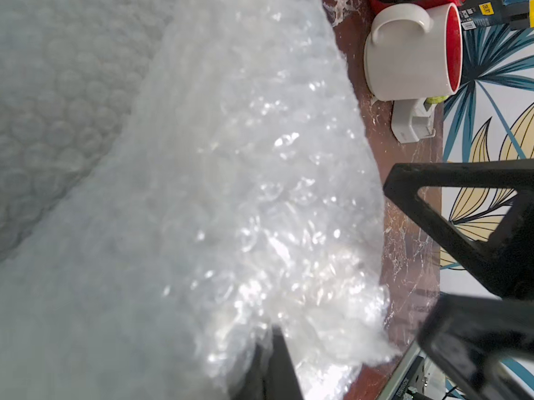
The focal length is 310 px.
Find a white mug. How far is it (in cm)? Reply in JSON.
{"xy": [415, 39], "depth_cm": 30.0}
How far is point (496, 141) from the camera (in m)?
0.628
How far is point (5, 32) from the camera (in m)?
0.112
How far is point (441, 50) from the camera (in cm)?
28.8
